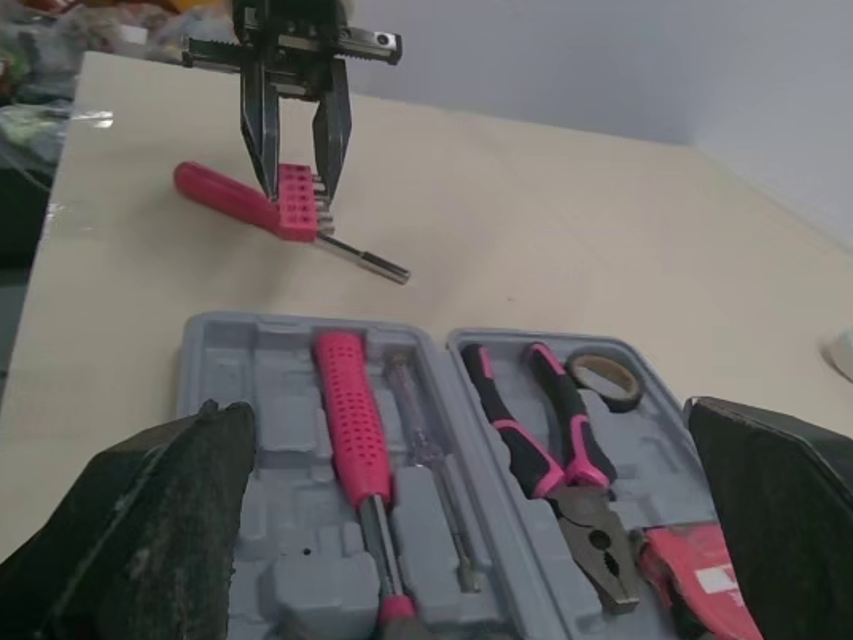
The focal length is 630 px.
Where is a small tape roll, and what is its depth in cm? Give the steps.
Position in the image: (588, 368)
Opposite edges: (578, 356), (637, 404)
Apparent size = √((637 - 578)² + (404 - 356)²) = 76 px
True size ≈ 4.2 cm
Depth = focal length × true size / apparent size = 630 × 4.2 / 76 = 34.8 cm
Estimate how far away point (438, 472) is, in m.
0.261
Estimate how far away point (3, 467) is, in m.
0.226
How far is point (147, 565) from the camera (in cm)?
6.1
